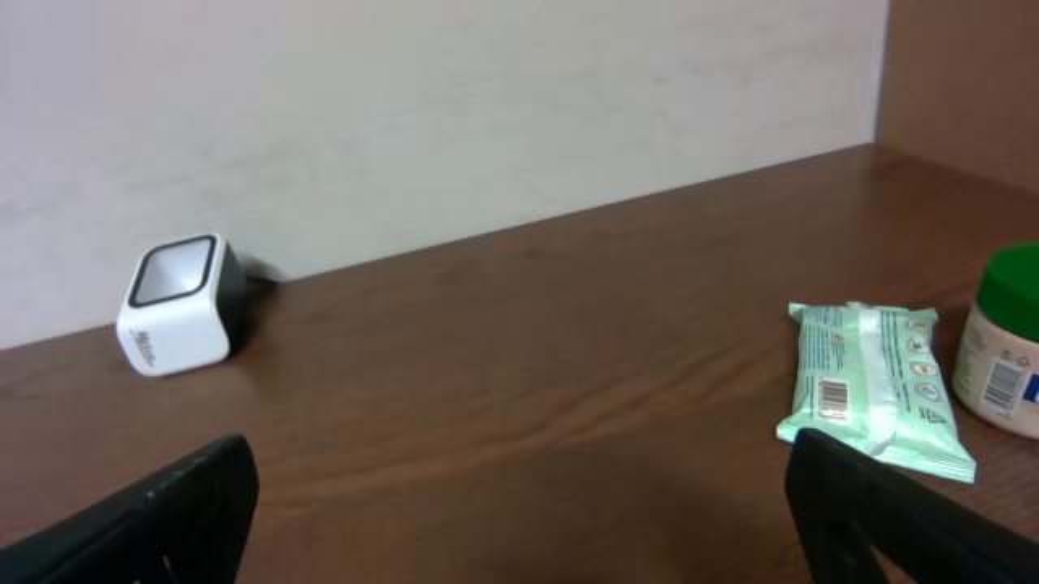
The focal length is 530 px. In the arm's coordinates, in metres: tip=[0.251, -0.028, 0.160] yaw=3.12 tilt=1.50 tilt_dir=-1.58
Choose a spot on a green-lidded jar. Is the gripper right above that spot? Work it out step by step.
Green-lidded jar: at (1004, 343)
Spot straight below the gripper: below the image
Offset right in the image ~ 0.224 m
Offset up in the image ~ 0.152 m
Image right, in the arm's axes = (cos(yaw), sin(yaw)) = (cos(3.12), sin(3.12)) = (-1.000, 0.022)
Image up, in the arm's axes = (-sin(yaw), cos(yaw)) = (-0.022, -1.000)
Move = offset right * image right + offset up * image up = 0.224 * (-1.000, 0.022) + 0.152 * (-0.022, -1.000) = (-0.227, -0.147) m
Goal = tip + move = (0.251, -0.028) + (-0.227, -0.147) = (0.024, -0.175) m
Length of the move = sqrt((-0.227)**2 + (-0.147)**2) = 0.270 m
Lined up (within 0.02 m)? 0.270 >= 0.02, so no
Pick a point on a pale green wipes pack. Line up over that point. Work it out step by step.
Pale green wipes pack: at (872, 386)
Spot straight below the gripper: below the image
Offset right in the image ~ 0.171 m
Offset up in the image ~ 0.165 m
Image right, in the arm's axes = (cos(yaw), sin(yaw)) = (cos(3.12), sin(3.12)) = (-1.000, 0.022)
Image up, in the arm's axes = (-sin(yaw), cos(yaw)) = (-0.022, -1.000)
Move = offset right * image right + offset up * image up = 0.171 * (-1.000, 0.022) + 0.165 * (-0.022, -1.000) = (-0.175, -0.161) m
Goal = tip + move = (0.251, -0.028) + (-0.175, -0.161) = (0.076, -0.189) m
Length of the move = sqrt((-0.175)**2 + (-0.161)**2) = 0.238 m
Lined up to begin with (within 0.02 m)? 0.238 >= 0.02, so no
